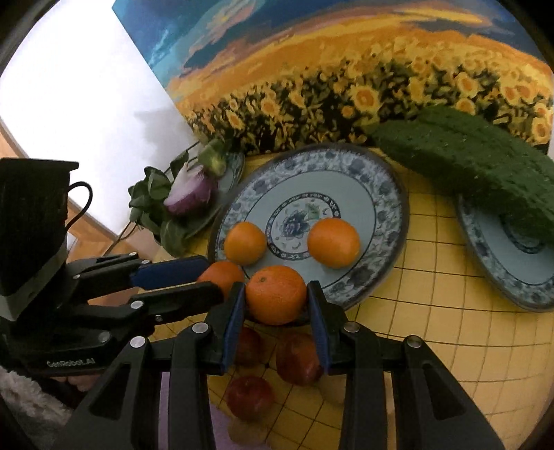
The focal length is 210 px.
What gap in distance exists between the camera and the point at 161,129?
34.7 cm

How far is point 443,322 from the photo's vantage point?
0.09 m

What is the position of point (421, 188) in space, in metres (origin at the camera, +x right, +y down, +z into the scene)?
(0.119, -0.036, 0.144)

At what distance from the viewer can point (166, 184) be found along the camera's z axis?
25.0 cm

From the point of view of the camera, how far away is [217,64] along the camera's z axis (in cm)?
18.8

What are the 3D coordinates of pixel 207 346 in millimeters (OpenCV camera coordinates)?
(-26, 43, 69)

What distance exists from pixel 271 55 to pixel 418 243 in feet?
0.71

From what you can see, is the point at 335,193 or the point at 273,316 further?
the point at 335,193

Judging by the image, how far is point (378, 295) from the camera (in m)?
0.12

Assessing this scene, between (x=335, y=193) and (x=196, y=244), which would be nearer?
(x=335, y=193)

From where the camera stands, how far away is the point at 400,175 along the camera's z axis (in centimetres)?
16.1

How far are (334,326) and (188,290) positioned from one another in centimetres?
7.7

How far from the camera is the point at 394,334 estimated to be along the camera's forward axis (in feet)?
0.34

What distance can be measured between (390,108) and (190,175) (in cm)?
23.0

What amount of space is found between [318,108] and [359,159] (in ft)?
0.24

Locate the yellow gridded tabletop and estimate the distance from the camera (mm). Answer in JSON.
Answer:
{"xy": [432, 277], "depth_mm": 108}

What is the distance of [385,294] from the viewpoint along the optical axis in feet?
0.39

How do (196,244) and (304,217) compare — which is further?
(196,244)
